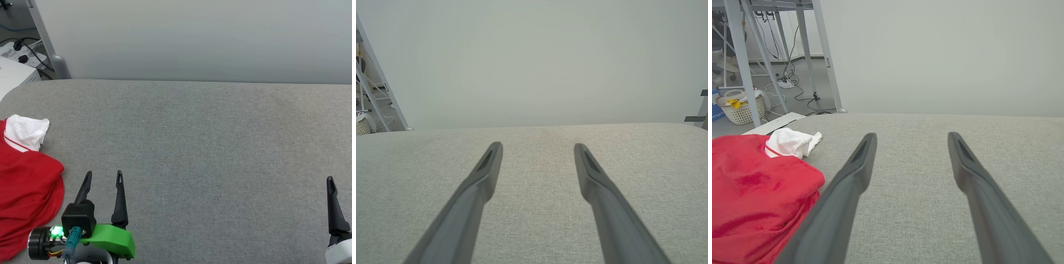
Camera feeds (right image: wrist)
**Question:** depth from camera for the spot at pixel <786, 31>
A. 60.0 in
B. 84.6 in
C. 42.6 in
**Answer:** B

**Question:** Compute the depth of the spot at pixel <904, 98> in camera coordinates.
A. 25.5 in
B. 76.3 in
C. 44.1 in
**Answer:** A

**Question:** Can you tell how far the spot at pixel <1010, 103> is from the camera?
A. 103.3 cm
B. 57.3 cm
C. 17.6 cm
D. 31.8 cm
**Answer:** B

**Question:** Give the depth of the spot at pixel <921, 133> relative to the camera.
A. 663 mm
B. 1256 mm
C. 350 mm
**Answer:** C

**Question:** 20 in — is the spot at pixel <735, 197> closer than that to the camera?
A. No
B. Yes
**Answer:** B

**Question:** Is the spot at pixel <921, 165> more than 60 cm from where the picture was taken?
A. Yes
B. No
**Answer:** B

